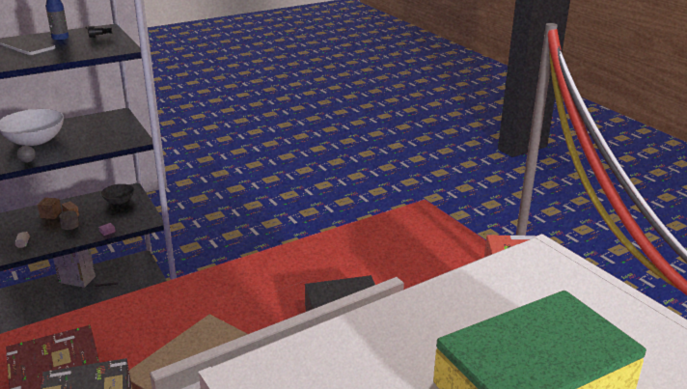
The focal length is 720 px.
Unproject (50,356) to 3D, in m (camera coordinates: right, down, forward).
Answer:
(-0.370, 0.205, 0.902)

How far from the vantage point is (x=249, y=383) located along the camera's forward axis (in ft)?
1.326

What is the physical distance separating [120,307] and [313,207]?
1.673 meters

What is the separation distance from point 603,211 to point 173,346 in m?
0.572

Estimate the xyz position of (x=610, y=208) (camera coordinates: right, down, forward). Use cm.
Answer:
(100.6, 5.1, 271.6)

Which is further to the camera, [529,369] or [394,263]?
[394,263]

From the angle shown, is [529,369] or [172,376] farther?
[172,376]

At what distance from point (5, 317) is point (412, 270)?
146.8 cm

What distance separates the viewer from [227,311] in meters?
1.045

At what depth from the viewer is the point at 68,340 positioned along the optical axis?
0.930 m

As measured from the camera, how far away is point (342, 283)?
3.377 feet

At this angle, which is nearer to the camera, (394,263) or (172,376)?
(172,376)

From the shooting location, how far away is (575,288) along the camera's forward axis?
0.487m

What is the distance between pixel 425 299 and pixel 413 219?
2.653 feet

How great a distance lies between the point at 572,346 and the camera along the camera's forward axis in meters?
0.386

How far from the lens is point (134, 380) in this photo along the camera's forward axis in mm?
862

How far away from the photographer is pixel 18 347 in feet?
3.010
